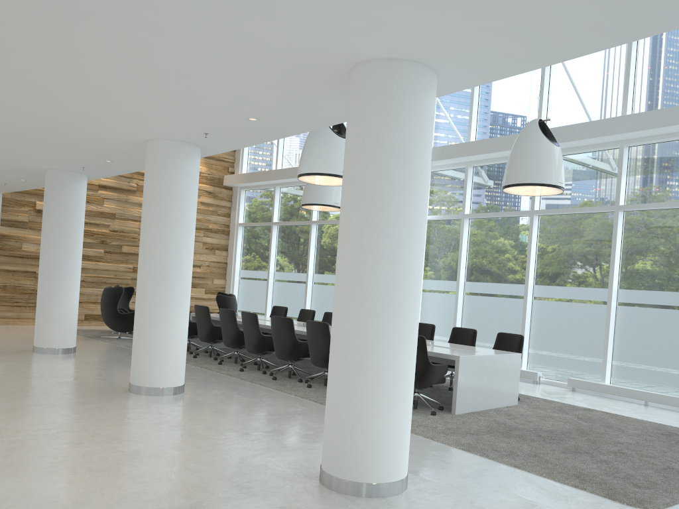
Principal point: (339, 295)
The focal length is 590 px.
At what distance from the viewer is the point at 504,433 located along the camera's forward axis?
6414mm

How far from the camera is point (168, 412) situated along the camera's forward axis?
6295 mm

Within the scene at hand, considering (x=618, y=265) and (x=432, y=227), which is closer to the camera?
(x=618, y=265)

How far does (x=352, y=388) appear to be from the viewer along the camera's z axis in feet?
13.7

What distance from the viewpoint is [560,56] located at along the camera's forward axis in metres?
3.89

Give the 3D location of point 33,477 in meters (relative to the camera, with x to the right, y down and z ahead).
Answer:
(-2.12, 1.26, 4.07)

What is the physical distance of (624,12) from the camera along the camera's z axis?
325 cm

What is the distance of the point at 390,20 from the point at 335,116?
2098 mm

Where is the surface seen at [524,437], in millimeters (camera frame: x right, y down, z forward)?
(1993, 1527, 6325)

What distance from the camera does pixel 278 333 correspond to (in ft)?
29.2

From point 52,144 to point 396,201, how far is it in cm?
584

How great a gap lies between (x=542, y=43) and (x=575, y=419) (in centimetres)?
528

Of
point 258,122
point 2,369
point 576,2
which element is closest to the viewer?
point 576,2

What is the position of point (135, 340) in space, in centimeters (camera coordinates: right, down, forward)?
(-249, 56, 718)

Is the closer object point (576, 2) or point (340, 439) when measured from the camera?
point (576, 2)

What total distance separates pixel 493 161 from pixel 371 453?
29.4 ft

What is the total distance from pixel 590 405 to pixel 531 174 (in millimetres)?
3540

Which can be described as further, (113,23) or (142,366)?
(142,366)

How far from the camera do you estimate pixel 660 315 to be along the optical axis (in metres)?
9.40

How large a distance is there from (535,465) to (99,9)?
4.91 m

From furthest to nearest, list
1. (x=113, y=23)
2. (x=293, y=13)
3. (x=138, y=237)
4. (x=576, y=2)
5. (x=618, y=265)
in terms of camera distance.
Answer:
(x=138, y=237) → (x=618, y=265) → (x=113, y=23) → (x=293, y=13) → (x=576, y=2)

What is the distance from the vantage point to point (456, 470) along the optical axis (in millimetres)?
4976

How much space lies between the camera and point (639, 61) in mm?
9868
